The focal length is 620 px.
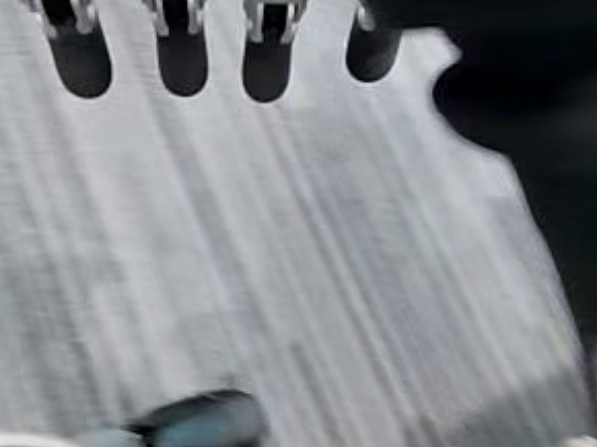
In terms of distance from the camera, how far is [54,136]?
601mm

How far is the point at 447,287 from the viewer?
2.250 ft

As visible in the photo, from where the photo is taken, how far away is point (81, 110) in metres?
0.61

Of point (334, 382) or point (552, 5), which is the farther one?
point (334, 382)

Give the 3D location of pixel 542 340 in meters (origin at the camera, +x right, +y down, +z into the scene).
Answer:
(0.250, 0.118, 0.699)

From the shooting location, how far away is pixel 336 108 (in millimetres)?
691

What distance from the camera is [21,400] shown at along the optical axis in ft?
1.83

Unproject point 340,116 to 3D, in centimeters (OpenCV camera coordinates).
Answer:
(4.6, -11.9, 69.0)

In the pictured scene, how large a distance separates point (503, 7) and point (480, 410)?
0.66 meters

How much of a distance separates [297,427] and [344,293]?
0.445 feet

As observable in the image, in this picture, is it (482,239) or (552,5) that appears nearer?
(552,5)

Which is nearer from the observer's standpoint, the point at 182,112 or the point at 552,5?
the point at 552,5

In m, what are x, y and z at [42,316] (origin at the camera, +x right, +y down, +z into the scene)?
(-0.240, 0.086, 0.574)

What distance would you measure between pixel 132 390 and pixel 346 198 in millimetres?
288

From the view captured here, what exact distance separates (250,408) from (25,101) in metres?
0.37

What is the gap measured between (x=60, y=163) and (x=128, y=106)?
0.300ft

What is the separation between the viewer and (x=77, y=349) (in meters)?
0.58

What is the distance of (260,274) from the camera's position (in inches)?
25.14

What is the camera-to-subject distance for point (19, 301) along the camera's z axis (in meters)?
0.57

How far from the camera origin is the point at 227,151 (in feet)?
2.13

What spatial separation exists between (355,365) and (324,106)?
27.3 centimetres
